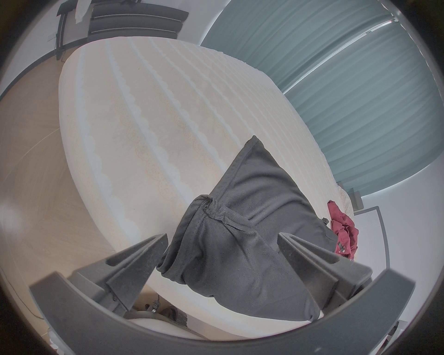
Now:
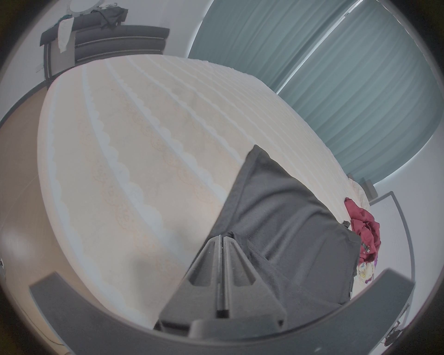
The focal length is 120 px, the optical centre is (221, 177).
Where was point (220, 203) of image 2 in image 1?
[221, 172]
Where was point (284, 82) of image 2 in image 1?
[293, 84]
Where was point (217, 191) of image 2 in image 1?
[220, 164]
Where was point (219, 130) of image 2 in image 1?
[226, 119]
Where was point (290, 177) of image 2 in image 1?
[279, 167]
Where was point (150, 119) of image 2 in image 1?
[173, 101]
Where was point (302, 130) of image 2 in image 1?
[300, 132]
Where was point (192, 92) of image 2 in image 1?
[207, 82]
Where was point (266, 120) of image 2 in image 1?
[267, 117]
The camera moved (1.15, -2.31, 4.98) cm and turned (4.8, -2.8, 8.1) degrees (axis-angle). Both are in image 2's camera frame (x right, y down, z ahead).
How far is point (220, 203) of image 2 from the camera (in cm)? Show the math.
Match in image 1: (221, 172)
Lens distortion: small
Corrected for the turn = (221, 172) rotated by (-4.8, 2.8, -8.1) degrees = (227, 182)
Disparity in y = 182 - 203 = -21 px
Pixels from centre = 182 - 177 = 5 px
Depth = (focal length × move down - pixels from centre × move ahead) / disparity = (120 × (-2.31) - 5 × 4.98) / (-21) = (-277.2 - 24.9) / (-21) = -302.1 / (-21) = 14.4 cm
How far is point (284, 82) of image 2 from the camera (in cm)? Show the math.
Match in image 1: (293, 84)
Lens distortion: too large to triangulate
Depth by eye ≈ 110.1 cm
